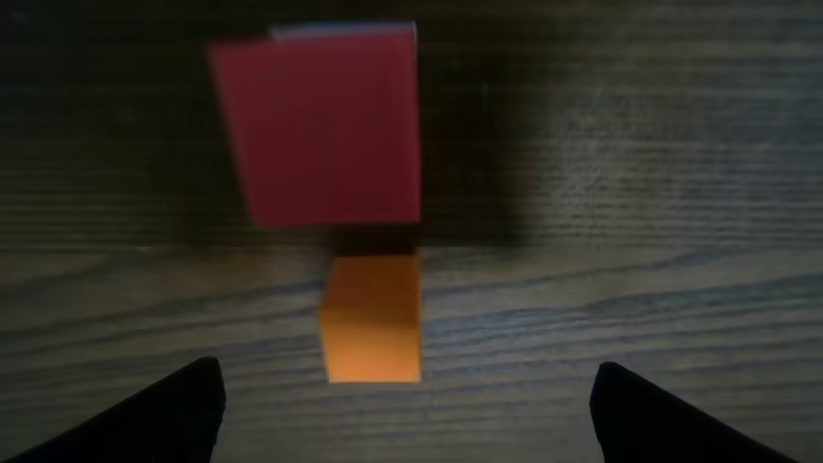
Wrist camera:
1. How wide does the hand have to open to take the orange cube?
2.5 centimetres
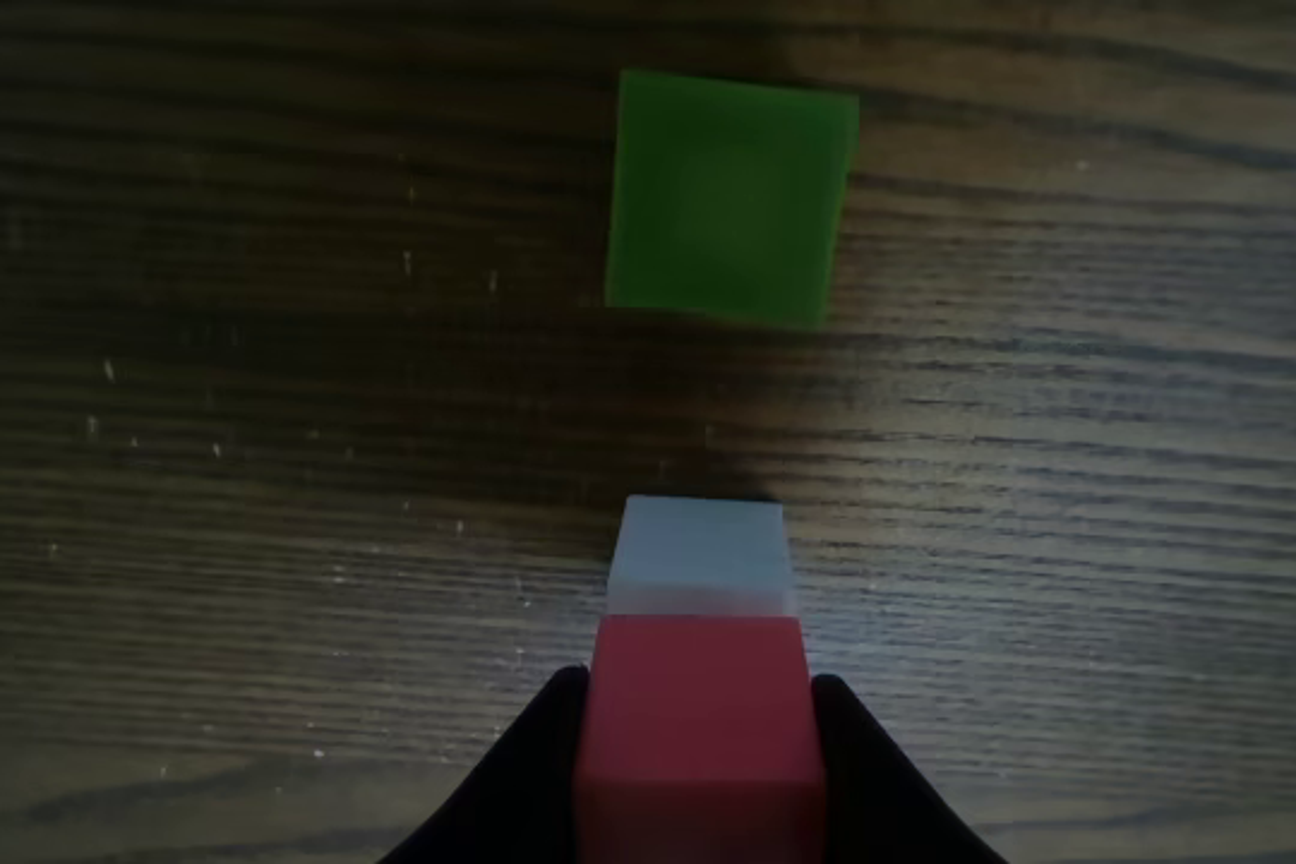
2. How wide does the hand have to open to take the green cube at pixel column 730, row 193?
2.5 centimetres
